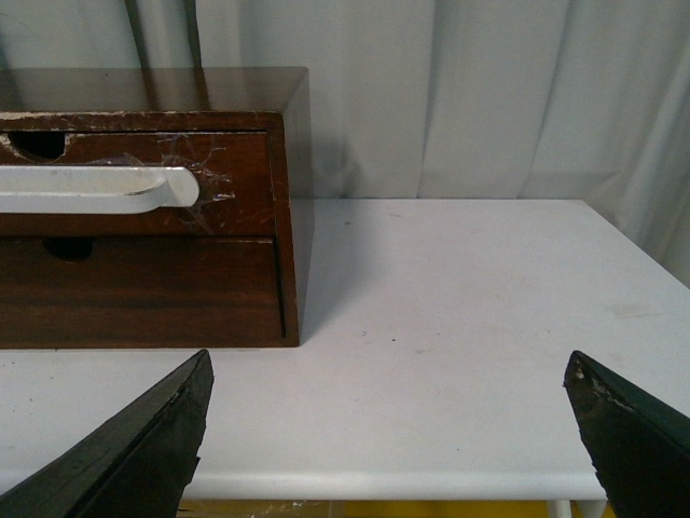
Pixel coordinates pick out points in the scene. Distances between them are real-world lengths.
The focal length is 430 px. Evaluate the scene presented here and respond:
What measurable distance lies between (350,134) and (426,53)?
0.465 feet

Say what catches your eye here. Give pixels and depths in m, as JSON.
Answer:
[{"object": "pale curtain", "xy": [485, 97], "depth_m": 0.573}]

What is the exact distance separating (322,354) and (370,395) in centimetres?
6.1

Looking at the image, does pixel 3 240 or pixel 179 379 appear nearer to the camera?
pixel 179 379

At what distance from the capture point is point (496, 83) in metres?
0.562

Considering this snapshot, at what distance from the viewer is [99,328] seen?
1.229 feet

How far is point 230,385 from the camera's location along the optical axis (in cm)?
35.3

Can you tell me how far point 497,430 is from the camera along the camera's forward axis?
0.318 meters

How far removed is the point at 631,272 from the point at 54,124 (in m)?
0.587

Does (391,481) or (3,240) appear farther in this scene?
(3,240)

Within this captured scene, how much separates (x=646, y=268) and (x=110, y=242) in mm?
573

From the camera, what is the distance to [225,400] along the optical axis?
0.340 metres

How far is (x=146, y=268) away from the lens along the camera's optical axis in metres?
0.339

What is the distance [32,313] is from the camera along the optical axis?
0.366 meters

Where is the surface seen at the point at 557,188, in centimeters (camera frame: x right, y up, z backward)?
(32.6, 11.7, -65.4)

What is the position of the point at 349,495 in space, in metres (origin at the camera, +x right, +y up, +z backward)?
(0.003, -0.154, -0.283)

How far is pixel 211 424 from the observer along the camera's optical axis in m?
0.322

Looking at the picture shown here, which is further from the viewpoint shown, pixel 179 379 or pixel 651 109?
pixel 651 109
